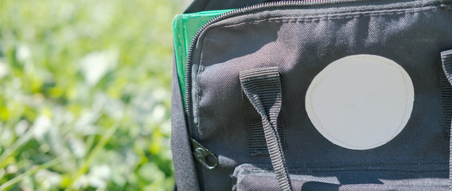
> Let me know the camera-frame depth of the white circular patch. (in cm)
51.5cm.
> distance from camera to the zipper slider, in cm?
53.9cm.
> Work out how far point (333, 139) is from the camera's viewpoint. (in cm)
52.3cm.
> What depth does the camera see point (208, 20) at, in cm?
52.5cm.
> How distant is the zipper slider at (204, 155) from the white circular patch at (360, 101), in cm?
10.9cm.
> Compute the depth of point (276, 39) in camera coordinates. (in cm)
51.3cm.
